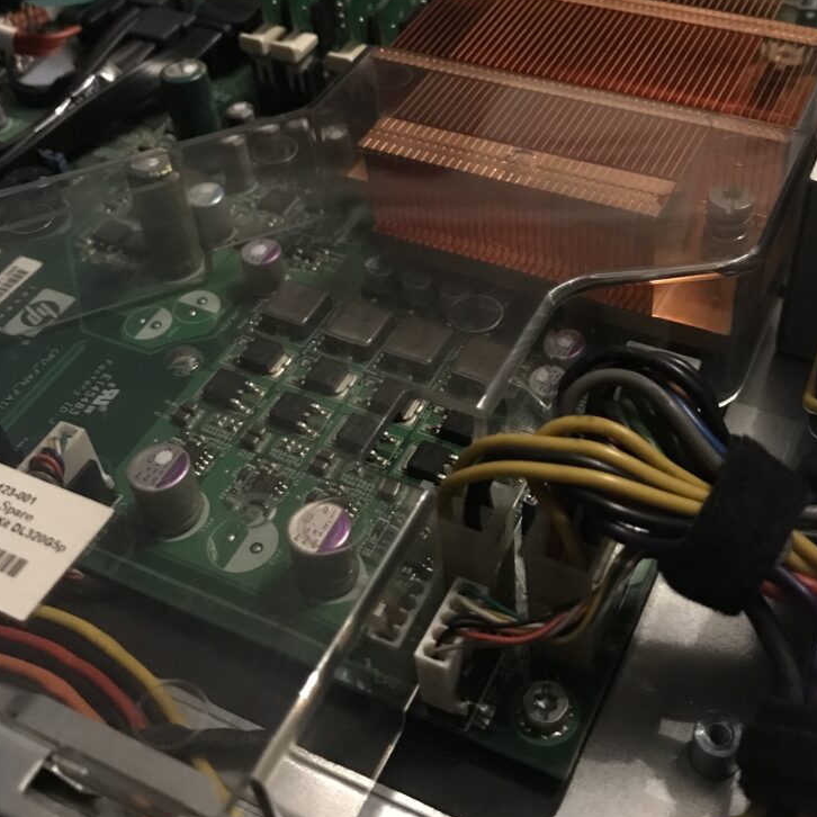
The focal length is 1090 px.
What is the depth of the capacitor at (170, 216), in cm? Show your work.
Edge pixels: (146, 152), (181, 280)
Real span: about 2.7 cm
Span in the image = sqrt((181 - 146)^2 + (280 - 152)^2) = 133 px
Depth = focal length * real span / span in the image = 1090 * 2.7 / 133 = 22.1 cm
